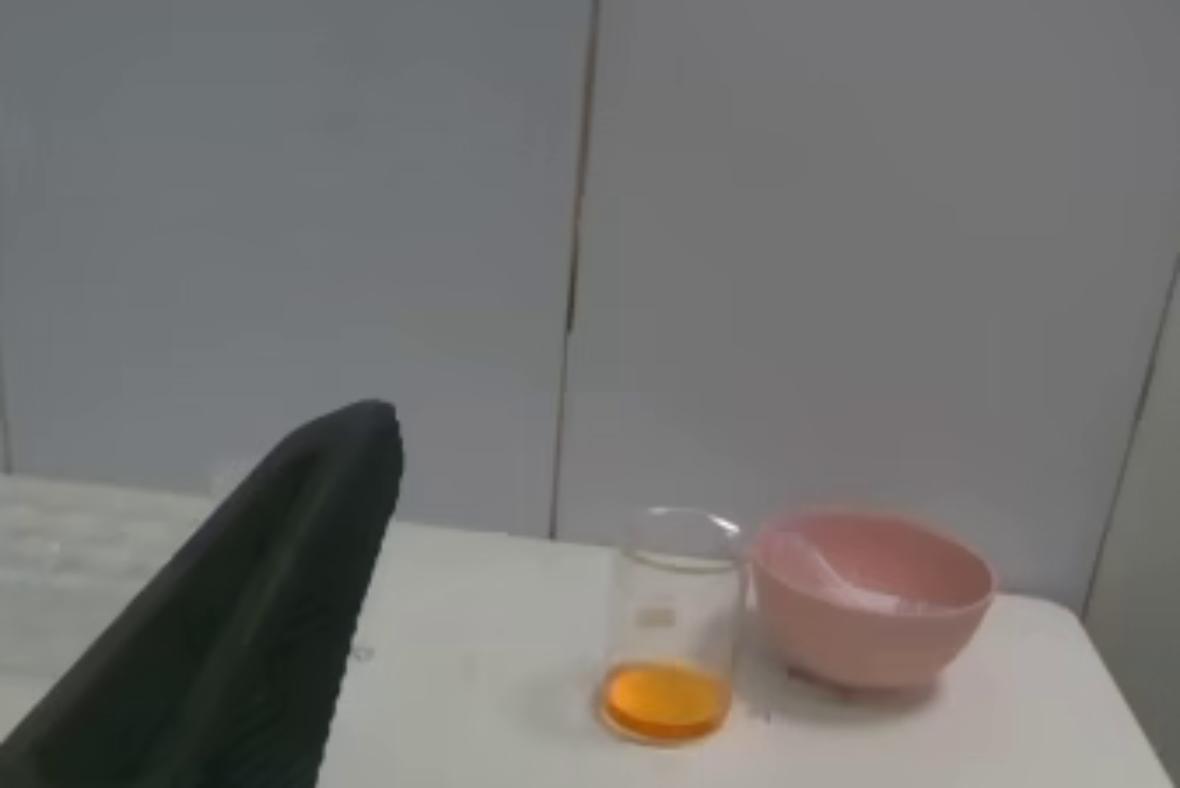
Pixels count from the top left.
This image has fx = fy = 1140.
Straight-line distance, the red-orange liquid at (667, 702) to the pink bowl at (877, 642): 0.121 m.
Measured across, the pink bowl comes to 0.145 m.
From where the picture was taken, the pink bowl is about 0.634 m away.
